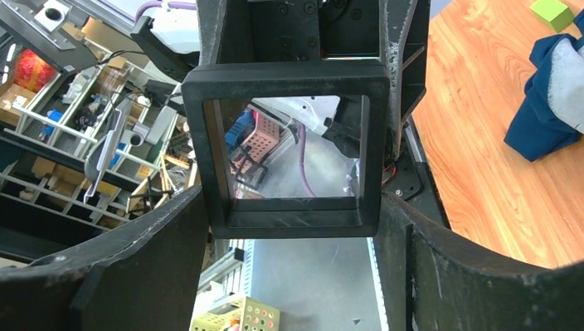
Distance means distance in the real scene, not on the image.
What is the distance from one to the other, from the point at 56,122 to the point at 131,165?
877 mm

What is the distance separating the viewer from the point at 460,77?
1.794 feet

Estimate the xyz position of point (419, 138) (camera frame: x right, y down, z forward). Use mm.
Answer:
(207, -43, 568)

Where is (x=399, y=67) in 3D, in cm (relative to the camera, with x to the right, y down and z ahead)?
(4.2, -3.8, 13.6)

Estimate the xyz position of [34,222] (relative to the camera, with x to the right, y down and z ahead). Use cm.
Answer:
(-297.6, 65.9, 425.2)

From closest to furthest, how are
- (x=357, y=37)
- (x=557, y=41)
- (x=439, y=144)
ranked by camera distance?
(x=357, y=37), (x=557, y=41), (x=439, y=144)

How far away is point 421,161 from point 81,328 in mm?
532

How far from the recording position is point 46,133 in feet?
13.140

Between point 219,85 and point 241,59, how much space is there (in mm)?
68

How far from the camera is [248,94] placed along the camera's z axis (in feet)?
0.382

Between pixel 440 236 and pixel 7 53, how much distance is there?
17.447 ft

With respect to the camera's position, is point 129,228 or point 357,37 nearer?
point 129,228

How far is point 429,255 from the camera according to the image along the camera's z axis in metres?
0.078

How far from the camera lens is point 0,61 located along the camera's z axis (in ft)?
13.385

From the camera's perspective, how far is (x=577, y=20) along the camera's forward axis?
41.5 cm

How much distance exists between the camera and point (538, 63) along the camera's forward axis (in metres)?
0.373

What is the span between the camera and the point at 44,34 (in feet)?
2.268

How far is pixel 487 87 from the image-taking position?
497 millimetres

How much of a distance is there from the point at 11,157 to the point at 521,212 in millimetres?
5026

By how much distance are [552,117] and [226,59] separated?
35.3 cm

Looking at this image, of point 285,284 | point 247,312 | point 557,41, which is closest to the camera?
point 557,41

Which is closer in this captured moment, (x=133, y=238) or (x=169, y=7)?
(x=133, y=238)

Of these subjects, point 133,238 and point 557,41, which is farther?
point 557,41
